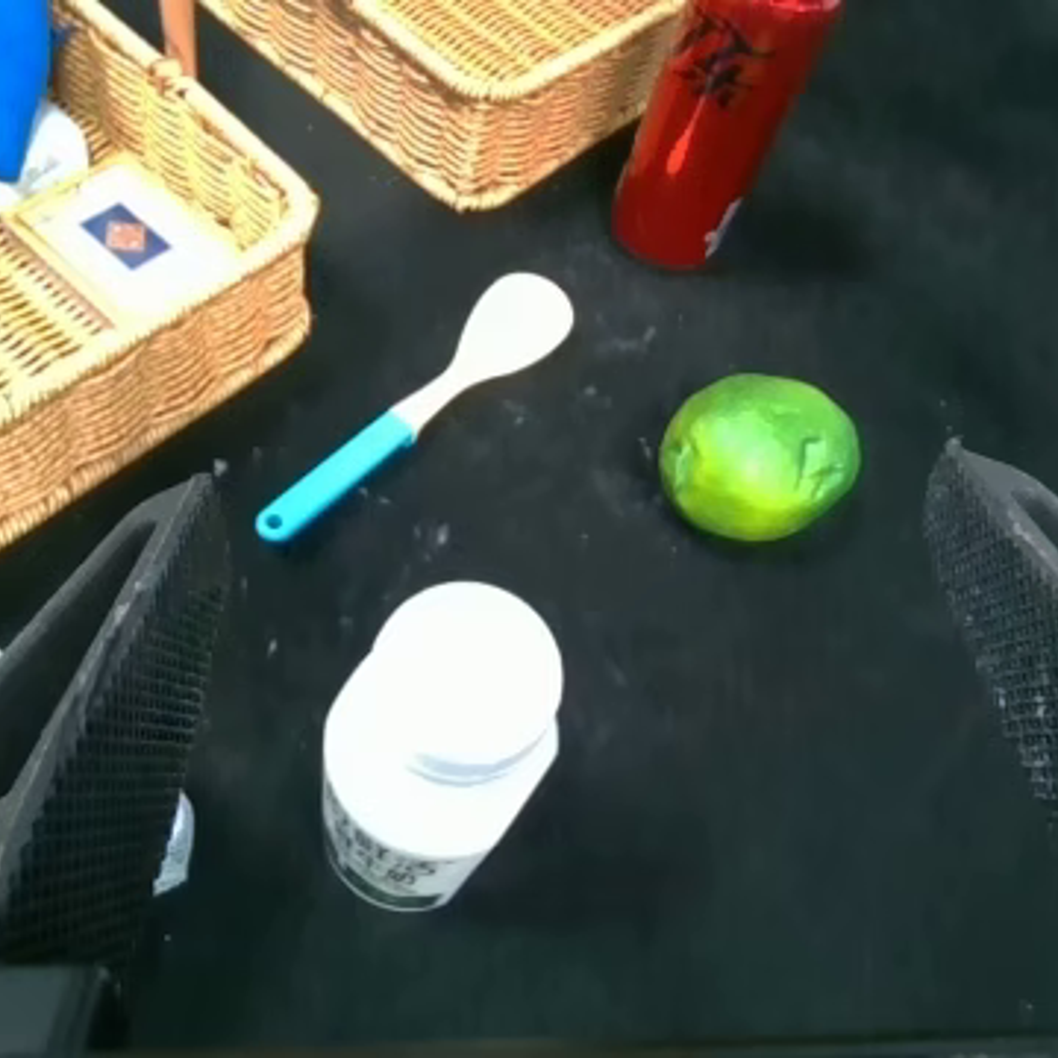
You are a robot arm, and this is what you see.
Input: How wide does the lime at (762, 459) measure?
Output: 0.070 m
